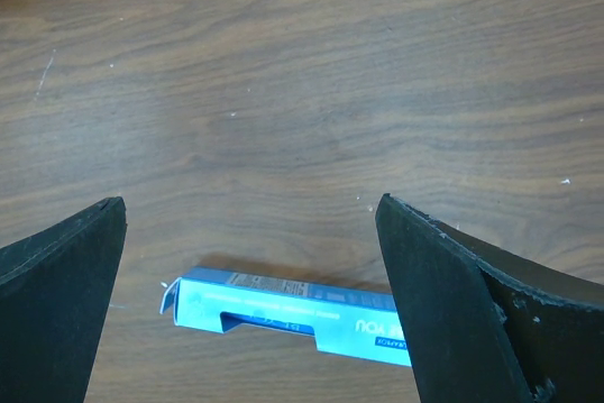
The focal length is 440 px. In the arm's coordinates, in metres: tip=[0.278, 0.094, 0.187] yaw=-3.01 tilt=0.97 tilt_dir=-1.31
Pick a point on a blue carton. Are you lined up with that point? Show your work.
Blue carton: pixel (350, 321)
Spot straight below the gripper: (295, 197)
Gap right in the picture ~ 0.037 m
Gap up in the picture ~ -0.077 m
Picture right, in the arm's axes = (cos(yaw), sin(yaw)) = (cos(-3.01), sin(-3.01)) = (-0.991, -0.131)
Picture up, in the arm's axes = (-sin(yaw), cos(yaw)) = (0.131, -0.991)
Move = gap right * picture right + gap up * picture up = 0.037 * (-0.991, -0.131) + (-0.077) * (0.131, -0.991) = (-0.047, 0.071) m
Goal = tip + move = (0.278, 0.094) + (-0.047, 0.071) = (0.231, 0.165) m
Distance to move = sqrt((-0.047)**2 + 0.071**2) = 0.085 m
Lined up (within 0.02 m)? 0.085 >= 0.02, so no
